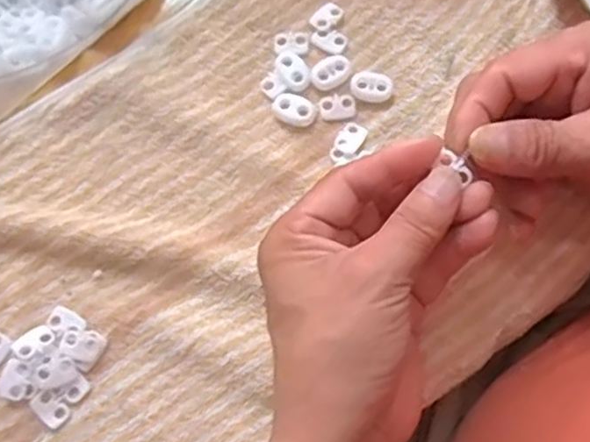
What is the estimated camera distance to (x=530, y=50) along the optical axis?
0.960 feet

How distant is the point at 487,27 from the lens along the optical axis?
37.2cm

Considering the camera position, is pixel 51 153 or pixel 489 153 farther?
pixel 51 153

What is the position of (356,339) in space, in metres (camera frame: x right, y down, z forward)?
(0.023, 0.044, 0.255)

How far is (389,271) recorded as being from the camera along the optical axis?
26.4 cm

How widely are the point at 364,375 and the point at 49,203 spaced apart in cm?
19.6

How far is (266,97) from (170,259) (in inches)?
3.85

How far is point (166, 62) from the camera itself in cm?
38.2

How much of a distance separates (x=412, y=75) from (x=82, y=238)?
18.7 cm

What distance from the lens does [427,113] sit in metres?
0.37

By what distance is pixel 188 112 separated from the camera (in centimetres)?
37.2

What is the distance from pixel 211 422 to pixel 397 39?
0.721 feet

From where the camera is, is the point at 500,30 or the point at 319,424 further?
the point at 500,30

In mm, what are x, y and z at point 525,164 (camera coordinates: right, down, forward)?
(97, -24, 287)

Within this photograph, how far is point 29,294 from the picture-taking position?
355 millimetres

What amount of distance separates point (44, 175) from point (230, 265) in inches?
4.24

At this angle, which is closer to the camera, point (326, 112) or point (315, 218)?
point (315, 218)

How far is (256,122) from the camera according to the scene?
1.217ft

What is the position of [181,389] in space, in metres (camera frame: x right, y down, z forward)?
(-0.053, 0.080, 0.339)

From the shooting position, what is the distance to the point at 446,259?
0.30 metres

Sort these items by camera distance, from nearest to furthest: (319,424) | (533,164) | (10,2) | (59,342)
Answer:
(319,424) < (533,164) < (59,342) < (10,2)

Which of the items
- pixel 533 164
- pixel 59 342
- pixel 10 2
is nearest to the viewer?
pixel 533 164

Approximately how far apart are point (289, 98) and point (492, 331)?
0.514ft
